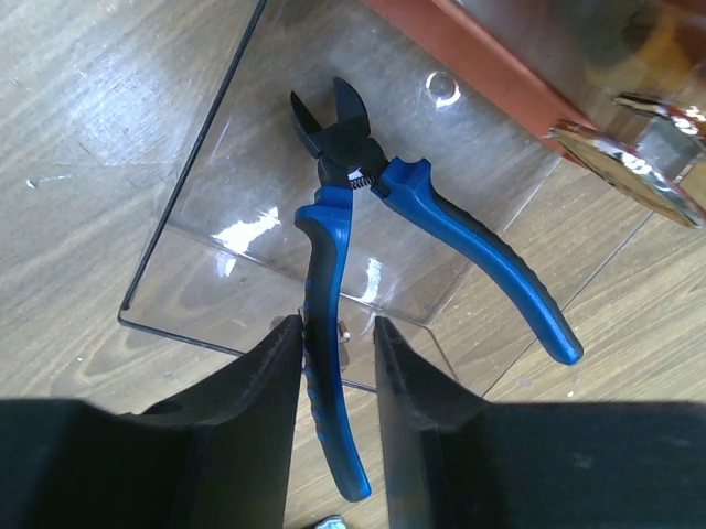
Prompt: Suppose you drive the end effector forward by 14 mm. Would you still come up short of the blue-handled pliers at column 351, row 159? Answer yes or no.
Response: yes

